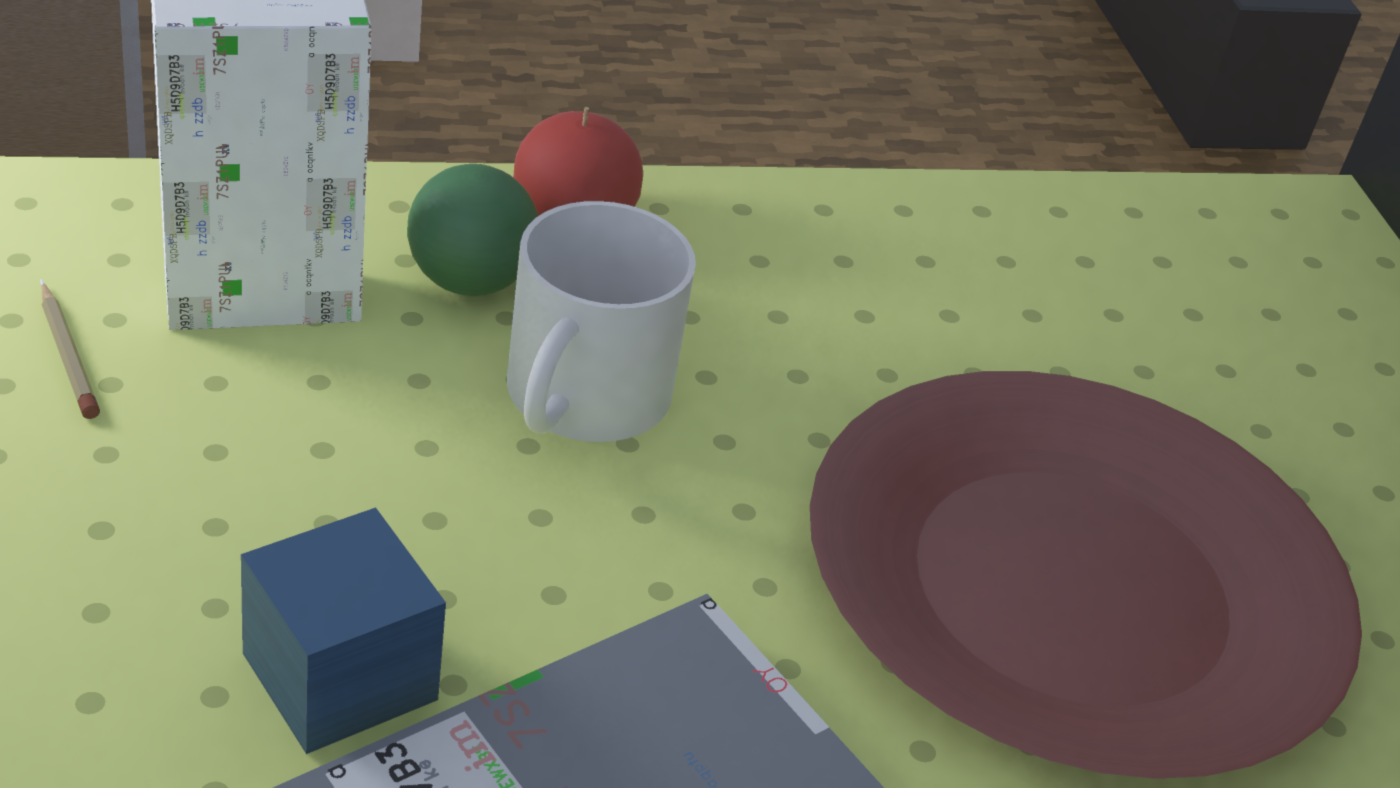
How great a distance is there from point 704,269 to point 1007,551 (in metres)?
0.241

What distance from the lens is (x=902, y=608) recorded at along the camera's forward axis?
2.777ft

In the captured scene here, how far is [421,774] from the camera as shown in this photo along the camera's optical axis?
73.2cm

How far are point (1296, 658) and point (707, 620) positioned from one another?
26.5 cm

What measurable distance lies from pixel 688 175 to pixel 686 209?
0.110 ft

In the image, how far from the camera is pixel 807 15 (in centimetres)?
302.4

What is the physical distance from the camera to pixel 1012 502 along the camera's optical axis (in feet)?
3.011

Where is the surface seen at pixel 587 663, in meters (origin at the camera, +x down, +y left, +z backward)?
(0.110, 0.046, -0.786)

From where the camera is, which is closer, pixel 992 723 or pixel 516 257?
pixel 992 723

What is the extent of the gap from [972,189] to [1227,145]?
1.893 m

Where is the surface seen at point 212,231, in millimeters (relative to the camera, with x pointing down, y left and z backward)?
(-76, 228, -898)

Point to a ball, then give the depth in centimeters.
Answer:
(470, 228), 93.8 centimeters

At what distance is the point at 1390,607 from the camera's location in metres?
0.906

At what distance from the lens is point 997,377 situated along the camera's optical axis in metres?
0.958

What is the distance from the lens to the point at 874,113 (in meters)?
2.832

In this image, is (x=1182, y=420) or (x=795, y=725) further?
(x=1182, y=420)

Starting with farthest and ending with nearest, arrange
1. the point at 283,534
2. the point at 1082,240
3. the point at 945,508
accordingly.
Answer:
the point at 1082,240 > the point at 945,508 > the point at 283,534

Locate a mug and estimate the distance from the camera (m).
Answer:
(596, 342), 0.874 m

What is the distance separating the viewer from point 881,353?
3.269 ft
